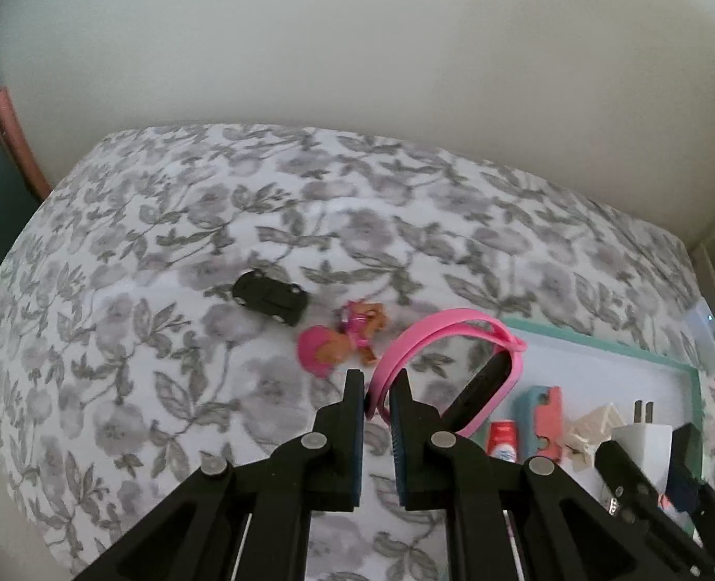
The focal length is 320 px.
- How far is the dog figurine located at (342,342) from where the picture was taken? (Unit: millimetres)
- Around 248 mm.
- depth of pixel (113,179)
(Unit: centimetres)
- Around 43.6 cm.
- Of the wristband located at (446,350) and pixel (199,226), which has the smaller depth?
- The wristband located at (446,350).
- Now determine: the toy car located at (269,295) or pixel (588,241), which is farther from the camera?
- Pixel (588,241).
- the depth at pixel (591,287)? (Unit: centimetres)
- Around 29.7 cm.
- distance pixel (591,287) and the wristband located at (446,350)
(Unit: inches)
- Around 7.9 in.
